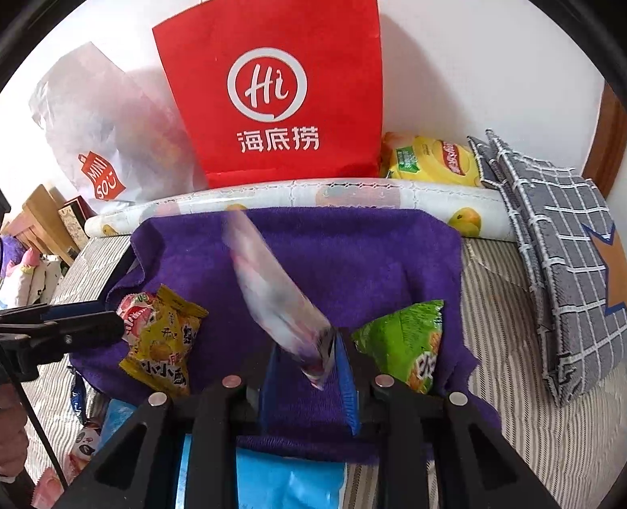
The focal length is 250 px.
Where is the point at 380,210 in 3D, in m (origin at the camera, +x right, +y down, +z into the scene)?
(0.064, -0.043, 0.230)

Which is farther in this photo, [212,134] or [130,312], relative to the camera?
[212,134]

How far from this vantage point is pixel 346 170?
26.3cm

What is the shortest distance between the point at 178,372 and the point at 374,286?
170mm

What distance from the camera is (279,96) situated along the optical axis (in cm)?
20.9

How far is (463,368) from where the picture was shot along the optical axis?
11.9 centimetres

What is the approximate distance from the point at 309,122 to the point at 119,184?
0.278 meters

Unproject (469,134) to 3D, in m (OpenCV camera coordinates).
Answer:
(0.237, -0.187, 0.292)

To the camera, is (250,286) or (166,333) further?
(166,333)

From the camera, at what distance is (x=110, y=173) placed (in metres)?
0.254

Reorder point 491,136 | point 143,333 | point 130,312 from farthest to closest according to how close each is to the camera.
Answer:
point 491,136 > point 130,312 > point 143,333

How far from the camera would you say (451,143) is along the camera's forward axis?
298 mm

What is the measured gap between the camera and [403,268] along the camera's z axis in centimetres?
21.1

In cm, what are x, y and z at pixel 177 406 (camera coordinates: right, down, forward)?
(-4.5, 5.0, 6.2)

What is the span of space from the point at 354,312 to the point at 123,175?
1.117ft

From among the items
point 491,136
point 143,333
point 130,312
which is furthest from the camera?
point 491,136

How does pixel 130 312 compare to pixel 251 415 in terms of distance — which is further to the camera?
pixel 130 312

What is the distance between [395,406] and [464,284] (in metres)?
0.192

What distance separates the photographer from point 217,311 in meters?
0.207

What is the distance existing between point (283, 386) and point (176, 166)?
0.313m

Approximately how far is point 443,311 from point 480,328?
67 millimetres

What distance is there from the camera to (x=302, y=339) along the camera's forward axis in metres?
0.099

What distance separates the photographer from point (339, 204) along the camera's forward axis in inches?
9.37
